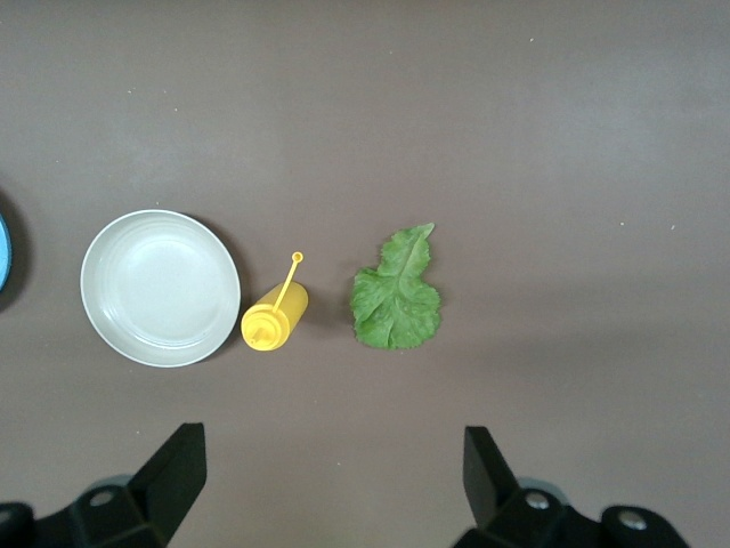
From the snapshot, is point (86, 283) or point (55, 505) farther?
point (55, 505)

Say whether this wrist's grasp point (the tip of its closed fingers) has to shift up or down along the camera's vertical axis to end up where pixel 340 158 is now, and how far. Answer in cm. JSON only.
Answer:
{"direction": "up", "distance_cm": 20.3}

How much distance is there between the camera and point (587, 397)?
23.04 inches

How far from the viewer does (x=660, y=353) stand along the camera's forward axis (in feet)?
1.885

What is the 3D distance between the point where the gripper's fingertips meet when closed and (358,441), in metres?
0.465

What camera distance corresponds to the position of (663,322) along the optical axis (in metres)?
0.568

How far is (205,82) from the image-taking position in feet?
1.724

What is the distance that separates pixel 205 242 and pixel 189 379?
7.40 inches

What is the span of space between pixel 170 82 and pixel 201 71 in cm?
4.0

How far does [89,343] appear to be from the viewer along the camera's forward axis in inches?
22.83

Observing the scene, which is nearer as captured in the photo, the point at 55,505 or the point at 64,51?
the point at 64,51

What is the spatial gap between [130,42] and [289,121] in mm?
208

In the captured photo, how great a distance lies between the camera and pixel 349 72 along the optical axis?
522 millimetres

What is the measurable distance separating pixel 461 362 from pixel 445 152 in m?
0.268

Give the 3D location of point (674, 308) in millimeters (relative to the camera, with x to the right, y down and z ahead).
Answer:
(397, 43, 565)

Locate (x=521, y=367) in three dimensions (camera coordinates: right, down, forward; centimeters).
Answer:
(20.3, 12.0, 57.9)

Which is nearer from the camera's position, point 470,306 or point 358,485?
point 470,306

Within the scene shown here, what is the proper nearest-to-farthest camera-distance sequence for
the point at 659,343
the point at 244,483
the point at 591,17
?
the point at 591,17, the point at 659,343, the point at 244,483

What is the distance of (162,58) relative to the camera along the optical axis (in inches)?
20.52

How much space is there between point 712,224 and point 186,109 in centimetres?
66.5

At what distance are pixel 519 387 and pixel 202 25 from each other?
1.961 ft

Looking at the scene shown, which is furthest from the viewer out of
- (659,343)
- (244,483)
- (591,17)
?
(244,483)

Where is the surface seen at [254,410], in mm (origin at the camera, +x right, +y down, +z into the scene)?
(-152, 181, 593)

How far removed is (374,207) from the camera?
54.7 centimetres

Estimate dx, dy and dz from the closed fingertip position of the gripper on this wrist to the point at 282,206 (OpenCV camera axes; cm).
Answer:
(-9.5, -14.6, 38.4)

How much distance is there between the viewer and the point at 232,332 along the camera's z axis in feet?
1.888

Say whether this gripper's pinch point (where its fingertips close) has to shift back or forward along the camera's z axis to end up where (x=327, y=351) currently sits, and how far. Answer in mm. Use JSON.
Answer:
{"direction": "forward", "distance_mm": 414}
